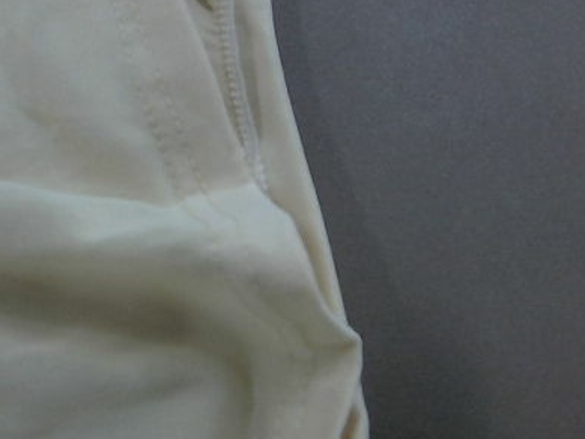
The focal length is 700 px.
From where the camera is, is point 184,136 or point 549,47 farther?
point 549,47

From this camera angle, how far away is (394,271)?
0.619 ft

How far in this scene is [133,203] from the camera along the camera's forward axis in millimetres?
175

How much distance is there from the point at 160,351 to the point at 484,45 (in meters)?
0.13

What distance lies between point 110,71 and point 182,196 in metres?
0.04

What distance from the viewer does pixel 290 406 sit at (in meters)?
0.17

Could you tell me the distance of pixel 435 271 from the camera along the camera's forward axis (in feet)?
0.62

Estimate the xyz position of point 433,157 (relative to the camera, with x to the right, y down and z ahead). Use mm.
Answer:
(39, -17, 197)

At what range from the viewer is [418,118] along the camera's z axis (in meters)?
0.20

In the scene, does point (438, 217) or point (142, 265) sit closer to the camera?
point (142, 265)

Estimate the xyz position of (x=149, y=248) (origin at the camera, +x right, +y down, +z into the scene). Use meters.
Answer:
(-0.035, 0.007, 0.166)

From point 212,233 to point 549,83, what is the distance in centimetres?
10.7

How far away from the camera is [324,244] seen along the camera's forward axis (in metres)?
0.18

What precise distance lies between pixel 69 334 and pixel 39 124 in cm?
5.7

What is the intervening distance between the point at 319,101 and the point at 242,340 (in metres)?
0.07

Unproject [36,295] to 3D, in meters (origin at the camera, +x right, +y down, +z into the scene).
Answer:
(-0.064, 0.019, 0.171)

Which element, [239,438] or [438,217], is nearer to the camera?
[239,438]

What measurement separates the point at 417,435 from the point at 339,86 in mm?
97

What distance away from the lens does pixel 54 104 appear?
182mm

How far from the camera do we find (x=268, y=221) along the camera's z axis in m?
0.17

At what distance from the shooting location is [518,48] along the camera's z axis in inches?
8.09
